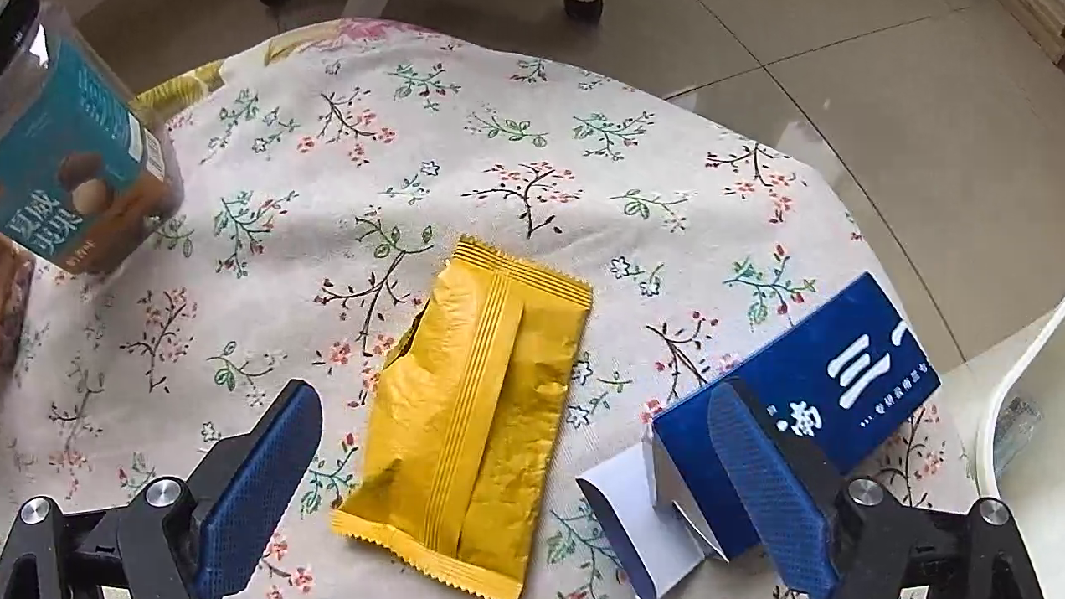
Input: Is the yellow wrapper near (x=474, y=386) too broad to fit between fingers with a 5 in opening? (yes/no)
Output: no
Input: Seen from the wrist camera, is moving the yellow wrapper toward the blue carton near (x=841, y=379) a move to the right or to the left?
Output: right
